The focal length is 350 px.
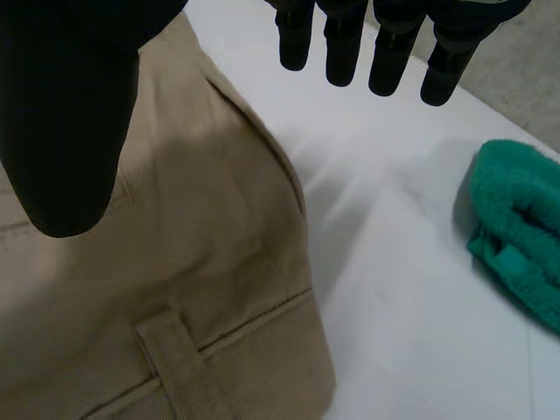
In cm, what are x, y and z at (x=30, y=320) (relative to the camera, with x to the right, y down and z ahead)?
(-9.2, 4.2, 12.7)

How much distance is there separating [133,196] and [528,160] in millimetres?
334

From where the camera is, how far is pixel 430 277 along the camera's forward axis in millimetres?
226

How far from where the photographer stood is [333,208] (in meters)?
0.23

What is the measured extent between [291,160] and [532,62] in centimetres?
48.8

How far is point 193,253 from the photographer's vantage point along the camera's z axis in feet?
0.54

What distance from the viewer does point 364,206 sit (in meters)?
0.25

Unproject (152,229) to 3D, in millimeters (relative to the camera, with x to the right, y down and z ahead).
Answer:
(-59, 11, 165)

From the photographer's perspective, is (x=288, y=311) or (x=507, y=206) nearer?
(x=288, y=311)

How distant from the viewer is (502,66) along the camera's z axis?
1.726 feet

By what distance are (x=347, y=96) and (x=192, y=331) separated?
28.2cm

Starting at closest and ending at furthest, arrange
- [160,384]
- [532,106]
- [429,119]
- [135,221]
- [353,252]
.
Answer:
[160,384] < [135,221] < [353,252] < [429,119] < [532,106]

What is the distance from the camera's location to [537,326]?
0.24m

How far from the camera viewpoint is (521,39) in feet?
1.64

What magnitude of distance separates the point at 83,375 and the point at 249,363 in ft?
0.21

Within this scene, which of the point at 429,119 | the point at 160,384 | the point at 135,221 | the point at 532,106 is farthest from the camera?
the point at 532,106

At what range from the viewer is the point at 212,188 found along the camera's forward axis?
0.19m

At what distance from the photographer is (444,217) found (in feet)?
0.91

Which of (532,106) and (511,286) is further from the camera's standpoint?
(532,106)

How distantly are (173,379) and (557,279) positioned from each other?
249 millimetres

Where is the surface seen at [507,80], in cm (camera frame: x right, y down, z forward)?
(35.9, -19.7, 53.3)

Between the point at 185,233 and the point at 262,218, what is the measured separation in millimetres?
43

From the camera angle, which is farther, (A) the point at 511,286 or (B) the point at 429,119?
(B) the point at 429,119
